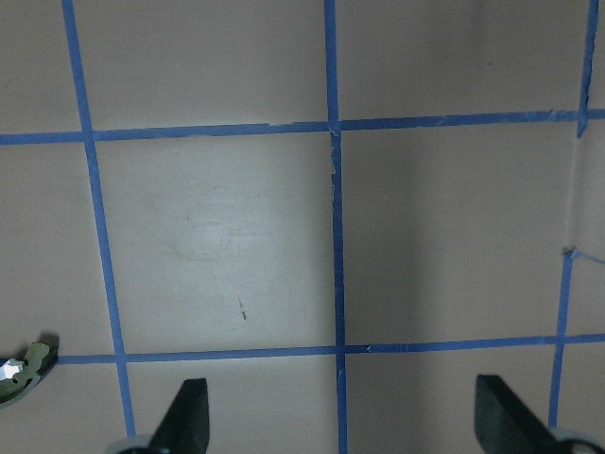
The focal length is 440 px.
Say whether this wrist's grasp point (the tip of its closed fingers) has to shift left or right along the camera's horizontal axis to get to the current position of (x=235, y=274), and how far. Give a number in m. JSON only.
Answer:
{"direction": "left", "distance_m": 0.085}

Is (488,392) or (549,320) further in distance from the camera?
(549,320)

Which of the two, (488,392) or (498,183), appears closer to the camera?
(488,392)

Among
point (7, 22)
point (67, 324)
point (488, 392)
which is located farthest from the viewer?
point (67, 324)

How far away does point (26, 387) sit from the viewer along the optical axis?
45.1 cm

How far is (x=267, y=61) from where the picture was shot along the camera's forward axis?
0.411m

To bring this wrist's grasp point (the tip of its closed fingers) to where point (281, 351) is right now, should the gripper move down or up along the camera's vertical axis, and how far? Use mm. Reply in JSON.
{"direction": "down", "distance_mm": 77}

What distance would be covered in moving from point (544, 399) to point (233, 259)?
0.384 metres

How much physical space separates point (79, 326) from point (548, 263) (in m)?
0.502

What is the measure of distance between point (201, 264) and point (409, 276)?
21.8cm

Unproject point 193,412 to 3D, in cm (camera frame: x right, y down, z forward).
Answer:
(-3.2, 5.3, 12.7)

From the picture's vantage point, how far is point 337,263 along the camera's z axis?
45.7 cm

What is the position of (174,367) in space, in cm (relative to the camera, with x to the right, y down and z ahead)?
(-14.4, 15.3, 48.4)

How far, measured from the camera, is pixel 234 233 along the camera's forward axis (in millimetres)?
449

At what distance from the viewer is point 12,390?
0.456 m

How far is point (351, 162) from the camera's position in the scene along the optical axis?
433 mm

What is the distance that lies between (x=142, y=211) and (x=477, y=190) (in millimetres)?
339

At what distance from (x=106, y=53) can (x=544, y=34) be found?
40.8 centimetres

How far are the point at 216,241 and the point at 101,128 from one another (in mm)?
156

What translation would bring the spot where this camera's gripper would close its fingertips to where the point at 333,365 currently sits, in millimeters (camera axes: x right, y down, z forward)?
(19, 94, 324)

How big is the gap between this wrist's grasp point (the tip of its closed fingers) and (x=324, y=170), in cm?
29.8

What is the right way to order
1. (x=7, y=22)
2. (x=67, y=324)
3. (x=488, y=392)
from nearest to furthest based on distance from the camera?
(x=488, y=392)
(x=7, y=22)
(x=67, y=324)

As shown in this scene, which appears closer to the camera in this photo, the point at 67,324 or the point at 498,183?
the point at 498,183

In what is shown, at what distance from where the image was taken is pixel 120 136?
1.399 ft

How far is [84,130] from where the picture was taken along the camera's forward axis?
42.5cm

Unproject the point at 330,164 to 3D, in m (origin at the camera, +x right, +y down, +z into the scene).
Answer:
(0.025, -0.064, 0.434)

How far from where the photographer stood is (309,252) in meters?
0.454
